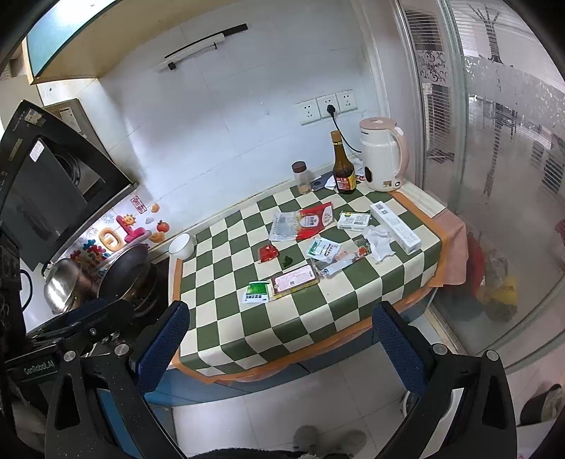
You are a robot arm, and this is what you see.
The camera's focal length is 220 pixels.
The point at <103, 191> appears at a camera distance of 57.8 cm.
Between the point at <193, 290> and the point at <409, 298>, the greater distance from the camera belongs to the point at <193, 290>.
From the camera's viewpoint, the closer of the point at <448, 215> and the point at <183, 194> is the point at <448, 215>.
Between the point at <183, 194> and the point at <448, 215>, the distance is 95.6 cm.
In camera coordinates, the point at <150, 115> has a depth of 56.2 cm.
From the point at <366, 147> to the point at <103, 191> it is 93.4 cm.
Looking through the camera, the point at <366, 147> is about 64.2 cm away.
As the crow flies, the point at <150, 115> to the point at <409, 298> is 105.2 cm.
